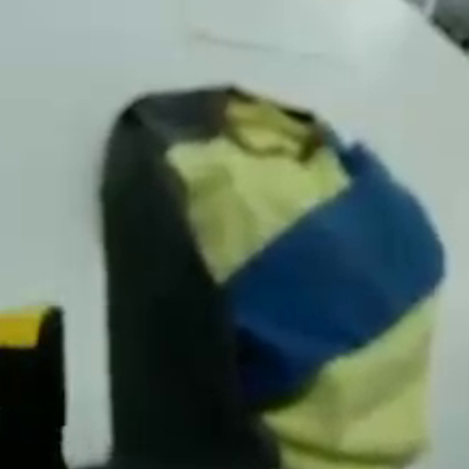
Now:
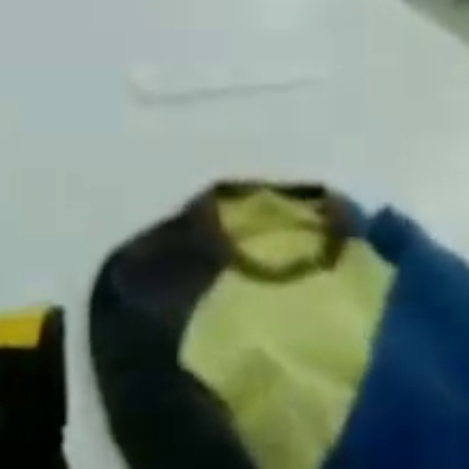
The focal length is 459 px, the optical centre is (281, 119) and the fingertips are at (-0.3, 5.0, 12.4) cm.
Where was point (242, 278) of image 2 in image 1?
[231, 145]
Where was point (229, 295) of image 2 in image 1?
[217, 150]
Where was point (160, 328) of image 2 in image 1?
[163, 143]
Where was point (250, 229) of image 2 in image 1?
[248, 121]
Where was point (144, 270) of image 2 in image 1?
[162, 111]
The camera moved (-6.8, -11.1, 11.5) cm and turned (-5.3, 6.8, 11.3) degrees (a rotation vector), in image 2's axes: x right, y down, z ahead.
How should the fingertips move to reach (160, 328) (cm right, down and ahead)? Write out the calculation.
Same point in image 1: (163, 143)
Lens distortion: too large to triangulate
Estimated depth ≈ 22.9 cm
Right of the camera ≈ -6.7 cm
Down from the camera ≈ 11.5 cm
Offset = (right, down, depth) − fingertips = (-6.7, 11.5, 22.9) − (-0.3, 5.0, 12.4) = (-6.4, 6.5, 10.5) cm
Would closing now pinch that exact spot? no
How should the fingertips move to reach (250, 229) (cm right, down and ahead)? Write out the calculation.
Same point in image 1: (248, 121)
Lens distortion: small
Without the rotation = (248, 121) rotated by (5.3, -6.8, -11.3) degrees = (189, 90)
Disparity in y = 90 − 229 = -139 px
Pixels from centre = 90 − 119 = -29 px
Depth = (focal length × move down − pixels from centre × move ahead) ÷ disparity = (459 × (-11.1) − (-29) × 11.5) ÷ (-139) = (-5094.9 − (-333.5)) ÷ (-139) = -4761.4 ÷ (-139) = 34.3 cm
Right of the camera = (x − centre x) × depth ÷ focal length = (250 − 281) × 34.3 ÷ 459 = -2.3 cm
Down from the camera = (y − centre y) × depth ÷ focal length = (229 − 119) × 34.3 ÷ 459 = 8.2 cm
Offset = (right, down, depth) − fingertips = (-2.3, 8.2, 34.3) − (-0.3, 5.0, 12.4) = (-2.0, 3.2, 21.9) cm
Would closing now pinch that exact spot? no
